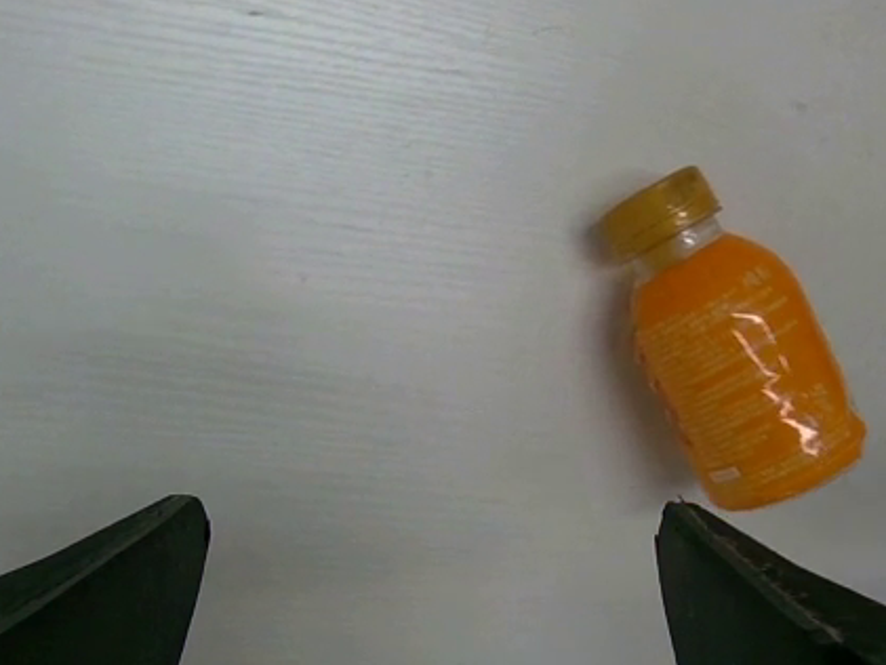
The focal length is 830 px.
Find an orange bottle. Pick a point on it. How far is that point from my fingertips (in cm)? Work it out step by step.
Where the fingertips would meet: pixel (427, 517), depth ≈ 14.9 cm
Orange bottle: pixel (733, 348), depth ≈ 28.1 cm
Forward = object depth − fingertip depth = 28.1 − 14.9 = 13.2 cm
Right of the fingertips ≈ 9.9 cm
Down from the fingertips ≈ -4.3 cm
Total distance = √(forward² + right² + down²) = √(13.2² + 9.9² + (-4.3)²) = 17.1 cm
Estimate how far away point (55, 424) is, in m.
0.268
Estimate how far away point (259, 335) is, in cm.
28.2
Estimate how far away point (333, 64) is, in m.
0.271
